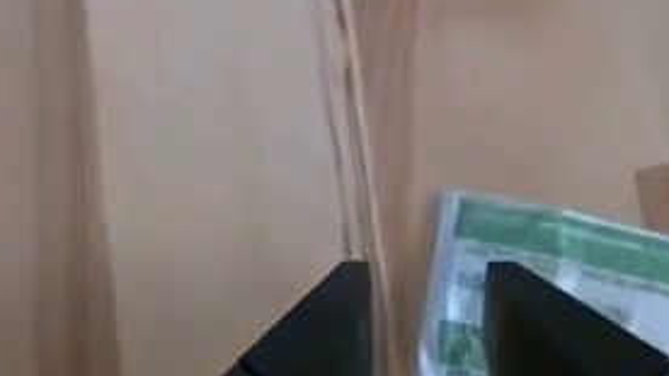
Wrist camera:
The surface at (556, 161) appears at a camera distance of 5.4 inches.
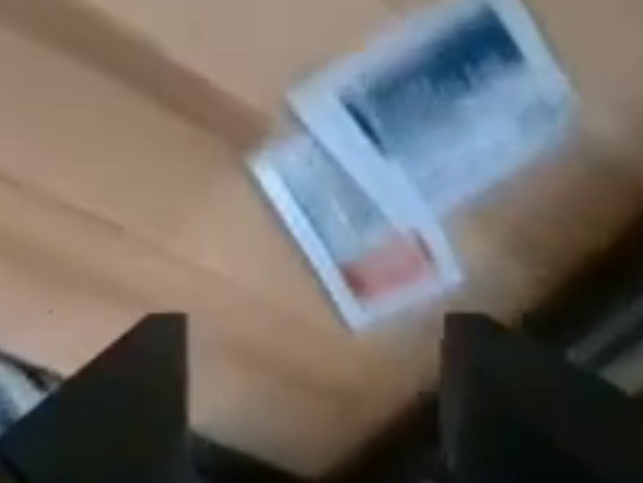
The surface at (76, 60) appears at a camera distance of 9.4 inches.
